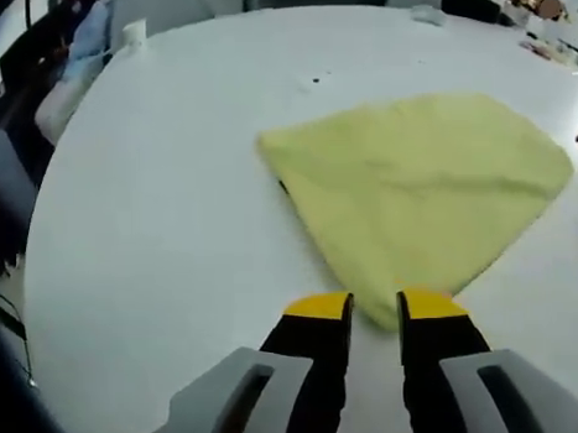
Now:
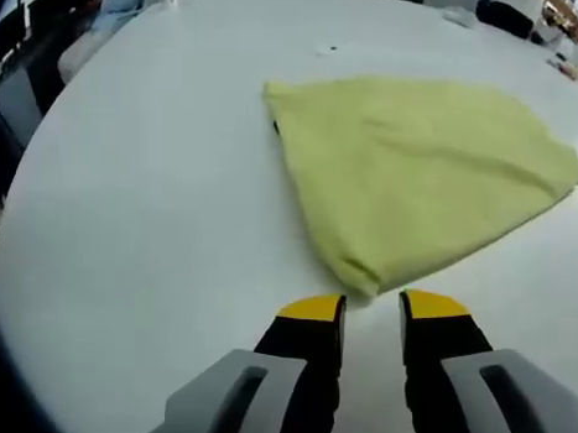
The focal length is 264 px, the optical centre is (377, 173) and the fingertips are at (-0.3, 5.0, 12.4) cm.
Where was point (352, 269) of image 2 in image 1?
[384, 313]
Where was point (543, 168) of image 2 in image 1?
[536, 175]
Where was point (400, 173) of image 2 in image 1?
[408, 213]
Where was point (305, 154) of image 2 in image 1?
[319, 213]
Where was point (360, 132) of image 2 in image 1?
[365, 177]
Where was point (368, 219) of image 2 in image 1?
[389, 266]
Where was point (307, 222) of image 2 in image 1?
[340, 281]
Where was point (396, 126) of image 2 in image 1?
[396, 163]
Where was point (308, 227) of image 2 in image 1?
[340, 284]
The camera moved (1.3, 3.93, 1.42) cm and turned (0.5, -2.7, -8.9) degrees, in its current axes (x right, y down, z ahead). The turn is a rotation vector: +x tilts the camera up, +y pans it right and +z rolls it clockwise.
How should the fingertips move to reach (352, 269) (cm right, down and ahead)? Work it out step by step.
In image 1: (384, 313)
Lens distortion: too large to triangulate
Depth ≈ 13.6 cm
Right of the camera ≈ -1.4 cm
Down from the camera ≈ 5.2 cm
Offset = (right, down, depth) - fingertips = (-1.4, 5.2, 13.6) - (-0.3, 5.0, 12.4) = (-1.1, 0.2, 1.2) cm
Between the fingers? maybe
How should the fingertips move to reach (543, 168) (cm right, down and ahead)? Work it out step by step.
In image 1: (536, 175)
Lens distortion: too large to triangulate
Depth ≈ 26.6 cm
Right of the camera ≈ 19.6 cm
Down from the camera ≈ -0.6 cm
Offset = (right, down, depth) - fingertips = (19.6, -0.6, 26.6) - (-0.3, 5.0, 12.4) = (19.9, -5.6, 14.2) cm
Between the fingers? no
